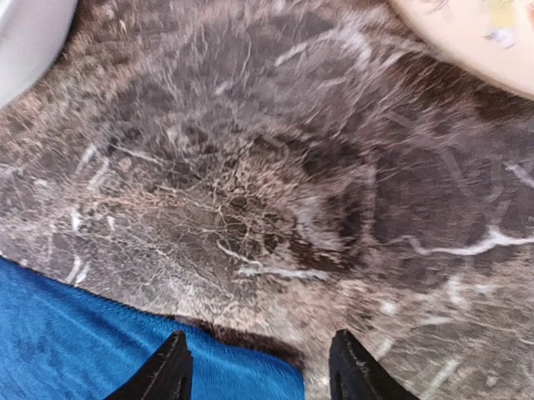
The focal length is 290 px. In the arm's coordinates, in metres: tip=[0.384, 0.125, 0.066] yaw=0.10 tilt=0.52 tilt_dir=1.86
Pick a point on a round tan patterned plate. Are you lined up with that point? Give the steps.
Round tan patterned plate: pixel (464, 29)
Going straight down, the gripper lands at: (271, 305)
Gap right in the image ≈ 0.126 m
Gap up in the image ≈ 0.161 m
Image right, in the arm's axes = (cos(yaw), sin(yaw)) = (cos(0.10), sin(0.10)) = (0.995, 0.100)
Image up, in the arm's axes = (-sin(yaw), cos(yaw)) = (-0.100, 0.995)
Move = gap right · image right + gap up · image up = 0.126 · (0.995, 0.100) + 0.161 · (-0.100, 0.995) = (0.109, 0.173) m
Goal = tip + move = (0.384, 0.125) + (0.109, 0.173) = (0.493, 0.298) m
Distance to move = √(0.109² + 0.173²) = 0.204 m
Lined up (within 0.02 m)? 0.204 ≥ 0.02, so no
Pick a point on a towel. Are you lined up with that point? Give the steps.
Towel: pixel (73, 345)
Going straight down, the gripper lands at: (271, 305)
Gap right in the image ≈ -0.143 m
Gap up in the image ≈ -0.048 m
Image right, in the arm's axes = (cos(yaw), sin(yaw)) = (cos(0.10), sin(0.10)) = (0.995, 0.100)
Image up, in the arm's axes = (-sin(yaw), cos(yaw)) = (-0.100, 0.995)
Move = gap right · image right + gap up · image up = -0.143 · (0.995, 0.100) + (-0.048) · (-0.100, 0.995) = (-0.137, -0.062) m
Goal = tip + move = (0.384, 0.125) + (-0.137, -0.062) = (0.247, 0.063) m
Distance to move = √((-0.137)² + (-0.062)²) = 0.150 m
Lined up (within 0.02 m)? 0.150 ≥ 0.02, so no
